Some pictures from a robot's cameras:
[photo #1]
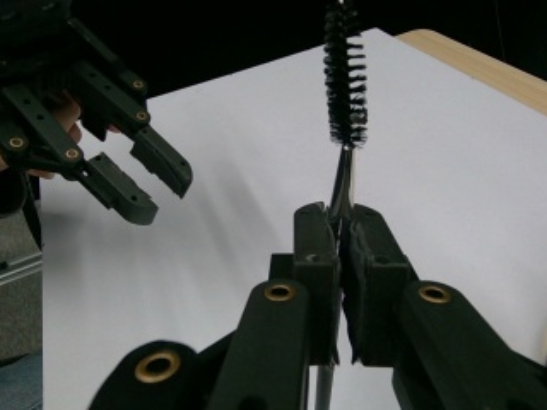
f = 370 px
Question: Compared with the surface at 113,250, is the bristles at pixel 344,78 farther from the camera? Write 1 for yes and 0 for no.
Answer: 0

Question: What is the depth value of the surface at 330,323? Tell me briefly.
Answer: About 3.0 in from the camera.

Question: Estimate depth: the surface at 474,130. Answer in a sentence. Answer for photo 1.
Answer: The depth is 14.6 in.

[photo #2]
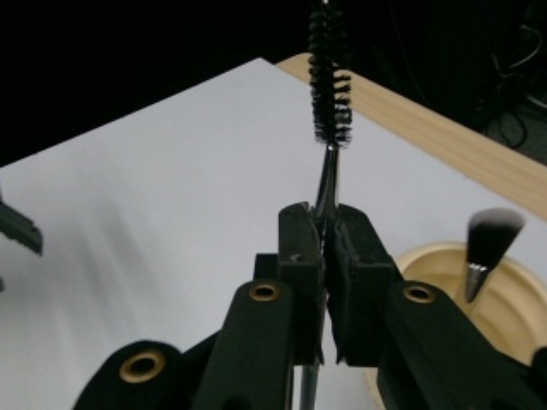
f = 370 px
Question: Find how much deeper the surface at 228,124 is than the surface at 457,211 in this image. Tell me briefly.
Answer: Approximately 6.0 in.

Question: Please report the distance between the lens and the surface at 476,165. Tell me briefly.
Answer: 16.9 in or so.

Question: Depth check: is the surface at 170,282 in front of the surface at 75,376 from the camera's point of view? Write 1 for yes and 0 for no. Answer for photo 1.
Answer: 0

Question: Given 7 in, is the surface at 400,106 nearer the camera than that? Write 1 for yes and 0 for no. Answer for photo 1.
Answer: 0

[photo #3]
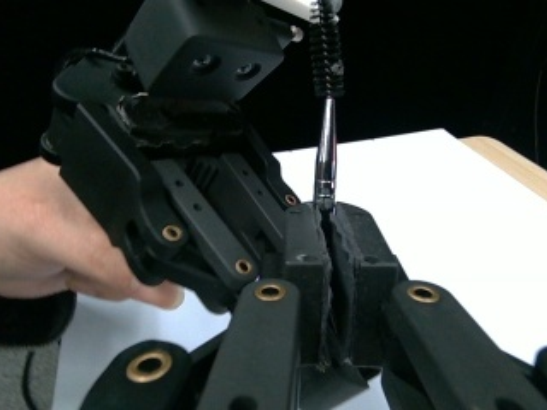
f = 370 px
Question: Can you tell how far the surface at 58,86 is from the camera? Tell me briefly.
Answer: Approximately 4.7 in.

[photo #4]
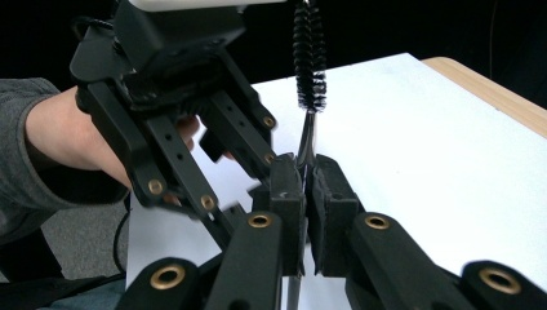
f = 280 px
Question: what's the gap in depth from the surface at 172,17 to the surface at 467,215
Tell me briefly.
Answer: by 6.8 in

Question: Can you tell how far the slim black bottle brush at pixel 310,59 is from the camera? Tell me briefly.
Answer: Close to 3.5 in.

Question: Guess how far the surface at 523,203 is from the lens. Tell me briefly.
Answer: Roughly 11.2 in from the viewpoint.

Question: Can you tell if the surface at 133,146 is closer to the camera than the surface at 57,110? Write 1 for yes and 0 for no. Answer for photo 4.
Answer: 1

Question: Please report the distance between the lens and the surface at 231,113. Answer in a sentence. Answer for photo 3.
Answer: The surface at 231,113 sits about 6.3 in away.

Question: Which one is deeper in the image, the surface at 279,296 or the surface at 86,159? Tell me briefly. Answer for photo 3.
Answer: Looks like the surface at 86,159.

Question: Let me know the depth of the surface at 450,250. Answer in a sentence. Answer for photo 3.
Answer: It's 13.9 in away.

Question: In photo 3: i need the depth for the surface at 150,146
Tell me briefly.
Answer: 4.8 in from the camera.

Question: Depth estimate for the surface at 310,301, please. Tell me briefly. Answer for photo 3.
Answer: Maybe 2.9 in.

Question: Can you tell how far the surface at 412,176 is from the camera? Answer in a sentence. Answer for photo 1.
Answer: I'd estimate 13.3 in.

